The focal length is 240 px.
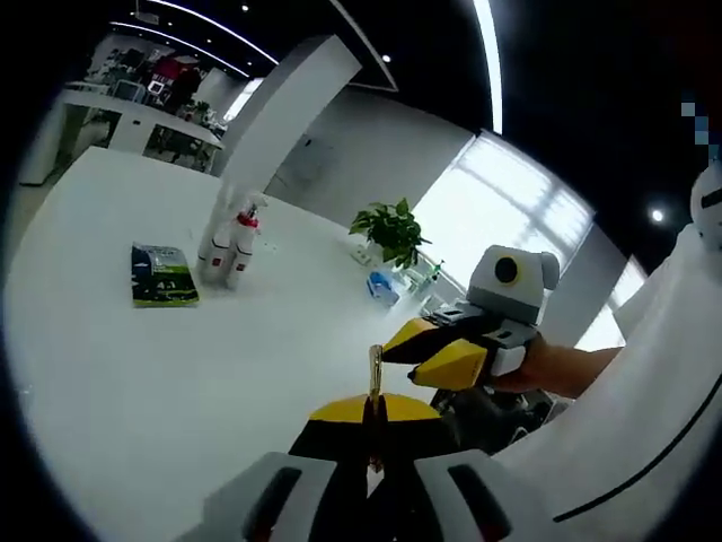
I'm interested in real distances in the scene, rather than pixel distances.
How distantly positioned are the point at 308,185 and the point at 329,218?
653 mm

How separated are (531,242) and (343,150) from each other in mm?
2568

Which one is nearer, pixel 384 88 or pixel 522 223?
pixel 522 223

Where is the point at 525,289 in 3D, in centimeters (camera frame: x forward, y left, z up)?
(18.3, -13.8, -0.3)

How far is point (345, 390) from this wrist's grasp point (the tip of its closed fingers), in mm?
289

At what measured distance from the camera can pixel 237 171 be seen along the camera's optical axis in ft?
7.04

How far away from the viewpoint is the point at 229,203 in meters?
0.32

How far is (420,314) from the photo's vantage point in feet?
3.65

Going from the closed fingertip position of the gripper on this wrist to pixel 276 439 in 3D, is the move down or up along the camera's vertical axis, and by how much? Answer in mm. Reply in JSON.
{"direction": "down", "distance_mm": 131}

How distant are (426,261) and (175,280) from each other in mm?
2342

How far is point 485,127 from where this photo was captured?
214.4 centimetres

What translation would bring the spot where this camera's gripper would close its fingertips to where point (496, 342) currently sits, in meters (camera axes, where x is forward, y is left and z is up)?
(0.026, -0.093, 0.010)

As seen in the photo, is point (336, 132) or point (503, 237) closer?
point (503, 237)

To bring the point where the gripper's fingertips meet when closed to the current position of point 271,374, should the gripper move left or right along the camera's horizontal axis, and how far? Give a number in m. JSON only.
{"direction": "left", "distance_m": 0.141}

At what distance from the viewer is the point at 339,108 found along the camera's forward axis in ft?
9.47

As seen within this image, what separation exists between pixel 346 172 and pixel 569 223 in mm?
2729

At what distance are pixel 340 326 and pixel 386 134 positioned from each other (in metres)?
2.90

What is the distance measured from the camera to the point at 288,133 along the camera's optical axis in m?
2.23

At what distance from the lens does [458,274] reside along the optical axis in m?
2.34

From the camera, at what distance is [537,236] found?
6.554ft

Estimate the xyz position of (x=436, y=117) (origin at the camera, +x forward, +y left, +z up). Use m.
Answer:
(2.368, -0.813, 2.112)

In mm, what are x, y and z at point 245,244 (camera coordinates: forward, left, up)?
(361, 213, 71)

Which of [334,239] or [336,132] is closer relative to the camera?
[334,239]

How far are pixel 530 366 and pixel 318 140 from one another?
11.984 feet

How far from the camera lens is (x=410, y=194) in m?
2.50

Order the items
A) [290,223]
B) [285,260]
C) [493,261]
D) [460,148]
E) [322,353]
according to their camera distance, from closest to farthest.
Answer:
[493,261] → [322,353] → [285,260] → [290,223] → [460,148]

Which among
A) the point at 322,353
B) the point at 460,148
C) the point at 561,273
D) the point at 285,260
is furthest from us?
the point at 460,148
